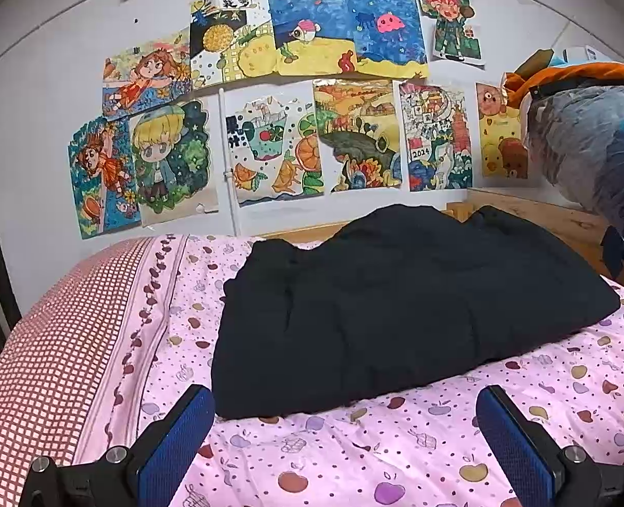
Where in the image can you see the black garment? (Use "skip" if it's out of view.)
(402, 310)
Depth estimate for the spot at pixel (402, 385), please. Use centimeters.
The spot at pixel (402, 385) lies at roughly 28.3 centimeters from the camera.
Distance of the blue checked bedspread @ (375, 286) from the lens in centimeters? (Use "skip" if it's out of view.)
skip
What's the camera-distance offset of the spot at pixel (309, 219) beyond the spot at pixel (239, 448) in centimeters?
Measured from the camera, the spot at pixel (309, 219) sits behind the spot at pixel (239, 448) by 75.2 centimeters.
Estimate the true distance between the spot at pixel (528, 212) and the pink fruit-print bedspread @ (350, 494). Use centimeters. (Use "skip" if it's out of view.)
As the crow flies, the spot at pixel (528, 212) to the pink fruit-print bedspread @ (350, 494) is 86.1 centimeters.
